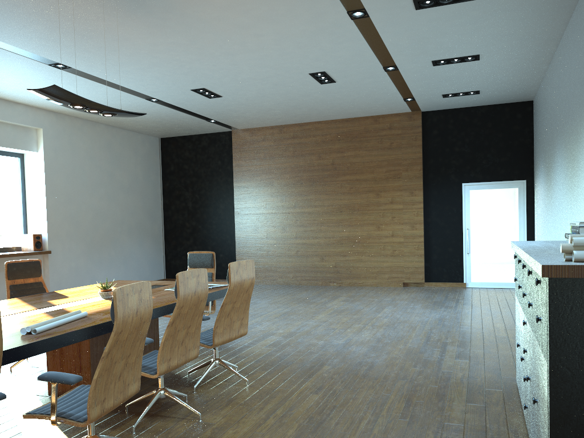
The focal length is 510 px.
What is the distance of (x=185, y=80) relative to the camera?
7.86 metres

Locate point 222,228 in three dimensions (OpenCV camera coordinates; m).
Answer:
(-1.72, -0.34, 12.44)

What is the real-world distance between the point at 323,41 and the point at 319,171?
16.9ft

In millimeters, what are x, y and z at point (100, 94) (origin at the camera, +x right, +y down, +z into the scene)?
(-3254, -2507, 8592)

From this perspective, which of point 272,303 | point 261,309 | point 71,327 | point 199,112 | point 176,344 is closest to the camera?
point 71,327

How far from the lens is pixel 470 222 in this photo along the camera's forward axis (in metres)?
10.4

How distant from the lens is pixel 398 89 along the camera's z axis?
883 cm

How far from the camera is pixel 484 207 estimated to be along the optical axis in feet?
33.9

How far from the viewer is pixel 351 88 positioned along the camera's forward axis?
865 cm

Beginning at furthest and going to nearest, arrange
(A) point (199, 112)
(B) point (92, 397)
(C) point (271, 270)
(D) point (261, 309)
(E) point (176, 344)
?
(C) point (271, 270) → (A) point (199, 112) → (D) point (261, 309) → (E) point (176, 344) → (B) point (92, 397)

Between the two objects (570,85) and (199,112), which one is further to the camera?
(199,112)

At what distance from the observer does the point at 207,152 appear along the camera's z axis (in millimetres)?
12485

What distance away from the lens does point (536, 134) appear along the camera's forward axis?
31.2 feet

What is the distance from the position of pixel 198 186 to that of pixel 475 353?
8.80m

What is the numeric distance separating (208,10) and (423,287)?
24.0 feet

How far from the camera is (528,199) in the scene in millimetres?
10022

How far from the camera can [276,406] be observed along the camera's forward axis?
4.00 meters

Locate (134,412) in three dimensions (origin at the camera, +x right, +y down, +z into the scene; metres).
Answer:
(-1.23, 1.33, 3.95)

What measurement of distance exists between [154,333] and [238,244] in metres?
7.16

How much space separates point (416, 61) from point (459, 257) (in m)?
4.68

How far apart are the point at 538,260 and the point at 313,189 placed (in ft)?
30.1

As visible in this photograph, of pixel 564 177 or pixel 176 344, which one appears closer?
pixel 176 344

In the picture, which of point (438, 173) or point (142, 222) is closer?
point (438, 173)
